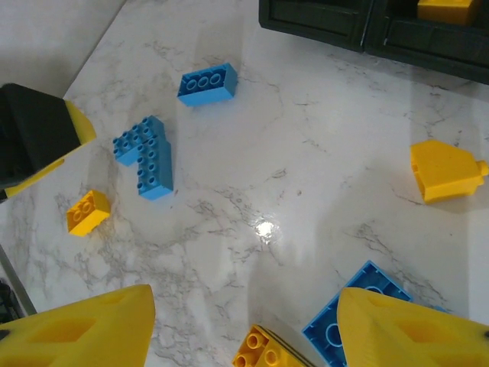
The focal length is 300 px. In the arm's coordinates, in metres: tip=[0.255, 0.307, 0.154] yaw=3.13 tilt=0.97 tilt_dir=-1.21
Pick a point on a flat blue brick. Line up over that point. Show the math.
Flat blue brick: at (325, 325)
Spot straight below the gripper: (341, 316)
Gap right in the image: about -0.007 m
Gap up in the image: about -0.005 m
Image right, in the arm's axes = (cos(yaw), sin(yaw)) = (cos(3.13), sin(3.13)) = (-1.000, 0.012)
Image up, in the arm's axes = (-sin(yaw), cos(yaw)) = (-0.012, -1.000)
Move = gap right * image right + gap up * image up = -0.007 * (-1.000, 0.012) + (-0.005) * (-0.012, -1.000) = (0.007, 0.005) m
New position = tip + move = (0.255, 0.307) + (0.007, 0.005) = (0.262, 0.312) m
Distance to move = sqrt(0.007^2 + 0.005^2) = 0.009 m
Lined up to begin with (within 0.02 m)? 0.009 < 0.02, so yes
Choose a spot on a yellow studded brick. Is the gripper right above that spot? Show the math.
Yellow studded brick: at (262, 352)
Spot straight below the gripper: (341, 316)
Gap right in the image: about -0.052 m
Gap up in the image: about -0.023 m
Image right, in the arm's axes = (cos(yaw), sin(yaw)) = (cos(3.13), sin(3.13)) = (-1.000, 0.012)
Image up, in the arm's axes = (-sin(yaw), cos(yaw)) = (-0.012, -1.000)
Move = gap right * image right + gap up * image up = -0.052 * (-1.000, 0.012) + (-0.023) * (-0.012, -1.000) = (0.052, 0.022) m
New position = tip + move = (0.255, 0.307) + (0.052, 0.022) = (0.307, 0.329) m
Distance to move = sqrt(0.052^2 + 0.022^2) = 0.056 m
Lined up (within 0.02 m)? 0.056 >= 0.02, so no
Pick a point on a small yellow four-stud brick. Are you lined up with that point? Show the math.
Small yellow four-stud brick: at (89, 211)
Spot straight below the gripper: (341, 316)
Gap right in the image: about -0.261 m
Gap up in the image: about 0.112 m
Image right, in the arm's axes = (cos(yaw), sin(yaw)) = (cos(3.13), sin(3.13)) = (-1.000, 0.012)
Image up, in the arm's axes = (-sin(yaw), cos(yaw)) = (-0.012, -1.000)
Move = gap right * image right + gap up * image up = -0.261 * (-1.000, 0.012) + 0.112 * (-0.012, -1.000) = (0.260, -0.115) m
New position = tip + move = (0.255, 0.307) + (0.260, -0.115) = (0.515, 0.192) m
Distance to move = sqrt(0.260^2 + (-0.115)^2) = 0.284 m
Lined up (within 0.02 m)? 0.284 >= 0.02, so no
